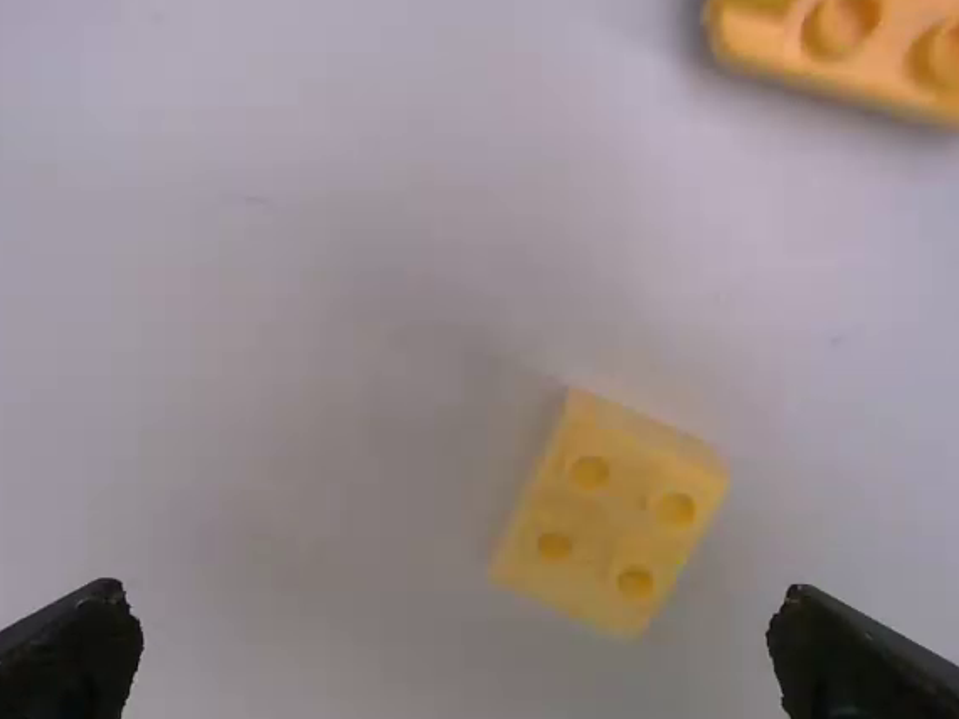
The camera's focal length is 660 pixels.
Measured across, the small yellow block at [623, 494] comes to 3.7cm.
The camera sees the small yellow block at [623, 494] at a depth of 13.8cm.
